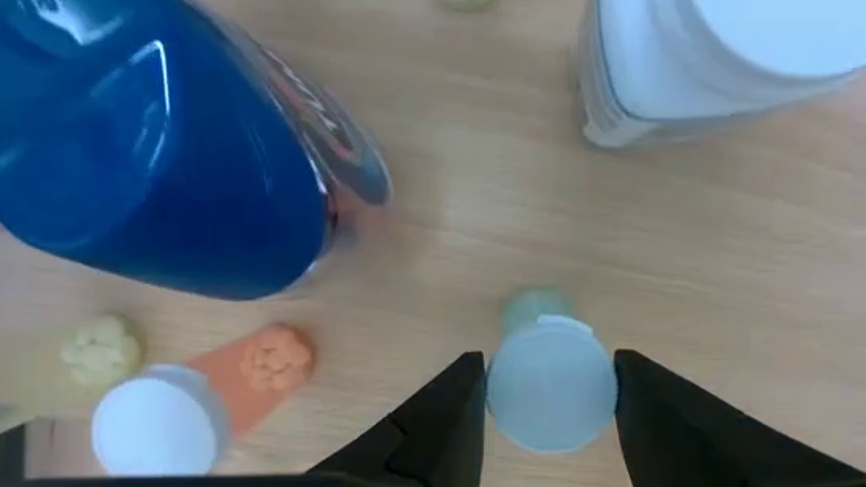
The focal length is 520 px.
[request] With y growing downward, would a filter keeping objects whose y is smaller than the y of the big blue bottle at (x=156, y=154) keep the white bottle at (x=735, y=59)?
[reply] yes
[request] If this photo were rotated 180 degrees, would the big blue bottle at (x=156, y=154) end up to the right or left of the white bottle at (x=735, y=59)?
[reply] right
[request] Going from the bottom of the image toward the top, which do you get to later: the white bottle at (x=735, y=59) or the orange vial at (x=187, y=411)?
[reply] the white bottle
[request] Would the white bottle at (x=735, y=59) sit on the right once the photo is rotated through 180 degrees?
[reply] no
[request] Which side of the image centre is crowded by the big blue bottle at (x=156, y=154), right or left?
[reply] left
